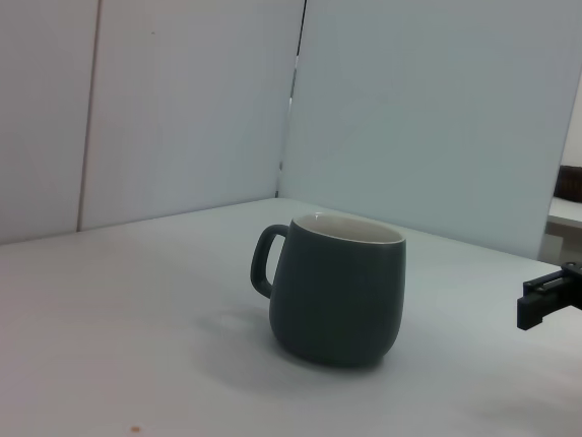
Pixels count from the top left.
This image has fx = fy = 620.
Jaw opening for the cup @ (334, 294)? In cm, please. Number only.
11.9
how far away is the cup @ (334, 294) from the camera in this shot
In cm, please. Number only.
40.3
